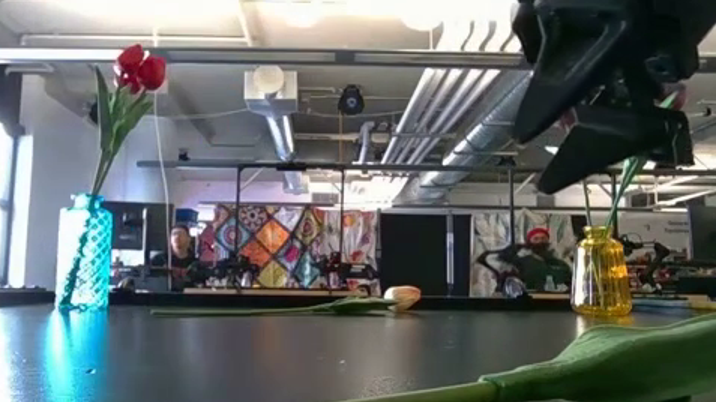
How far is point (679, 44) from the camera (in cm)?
26.6
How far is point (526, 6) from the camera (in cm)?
32.3
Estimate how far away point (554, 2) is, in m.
0.260
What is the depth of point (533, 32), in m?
0.335
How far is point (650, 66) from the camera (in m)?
0.280
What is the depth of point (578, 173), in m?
0.297
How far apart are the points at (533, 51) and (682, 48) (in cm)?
9.9
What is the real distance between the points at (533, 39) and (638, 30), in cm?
10.9
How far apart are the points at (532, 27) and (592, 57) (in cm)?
9.7
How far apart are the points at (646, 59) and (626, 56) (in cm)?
4.4
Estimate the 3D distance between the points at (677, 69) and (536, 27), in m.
0.089
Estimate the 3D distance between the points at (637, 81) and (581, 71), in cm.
7.5
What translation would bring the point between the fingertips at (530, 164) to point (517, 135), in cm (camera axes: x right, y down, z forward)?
-1.5, -1.3, -1.8
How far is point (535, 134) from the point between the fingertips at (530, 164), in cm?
2.7
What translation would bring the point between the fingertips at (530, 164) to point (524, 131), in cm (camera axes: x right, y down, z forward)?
-1.2, -1.5, -2.0
